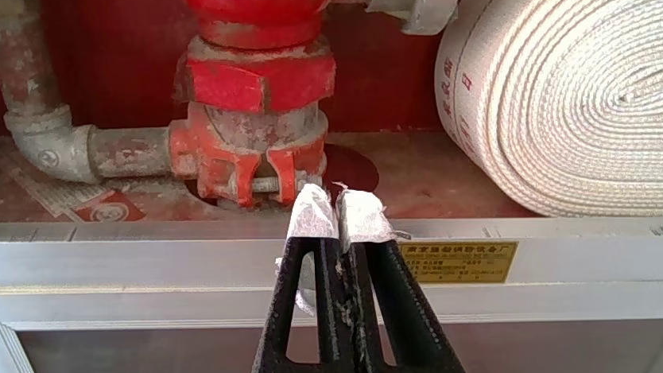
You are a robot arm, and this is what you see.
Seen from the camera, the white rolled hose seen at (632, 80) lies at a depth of 12.1 inches.
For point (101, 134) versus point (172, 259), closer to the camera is point (172, 259).
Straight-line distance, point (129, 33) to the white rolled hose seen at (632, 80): 13.1 inches.
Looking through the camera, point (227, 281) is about 12.0 inches away.
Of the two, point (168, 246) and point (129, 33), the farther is point (129, 33).
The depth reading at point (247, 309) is 12.6 inches.
